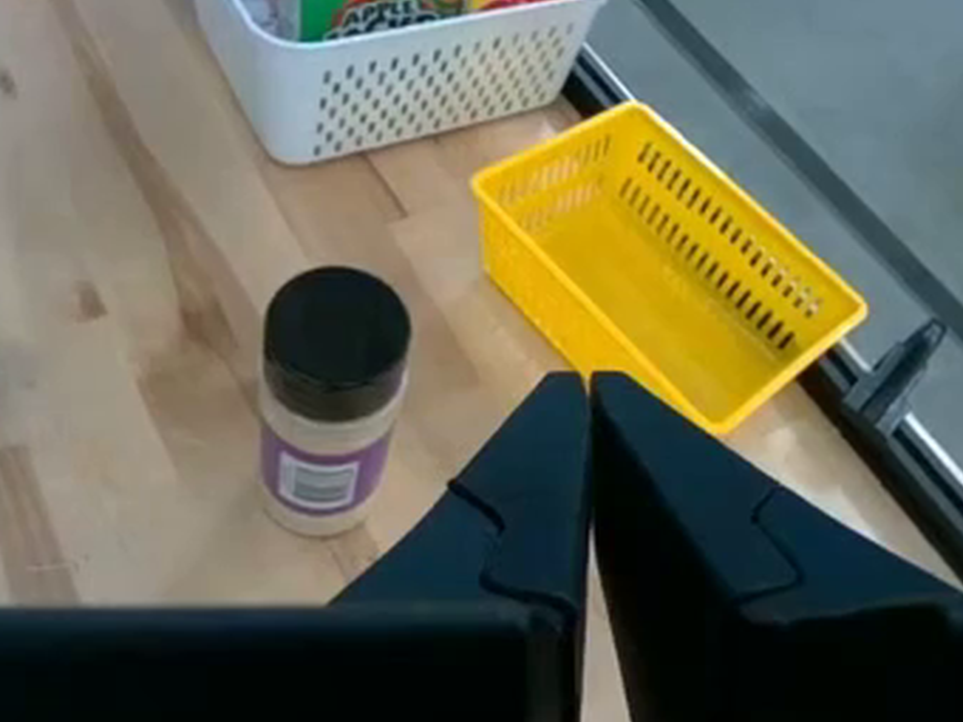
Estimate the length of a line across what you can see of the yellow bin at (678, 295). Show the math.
Physical span ≈ 11.3 cm
Opposite edges: (570, 358), (729, 180)
Span in the image = √((729 - 570)² + (358 - 180)²) = 239 px
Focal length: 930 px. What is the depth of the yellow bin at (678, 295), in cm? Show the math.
Depth = focal length × physical span / span in the image = 930 × 11.3 / 239 = 44.0 cm
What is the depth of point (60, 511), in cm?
33.4
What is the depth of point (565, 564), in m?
0.064
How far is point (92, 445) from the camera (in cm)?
35.2
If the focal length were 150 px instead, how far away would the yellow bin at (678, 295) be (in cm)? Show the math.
Depth = focal length × physical span / span in the image = 150 × 11.3 / 239 = 7.1 cm
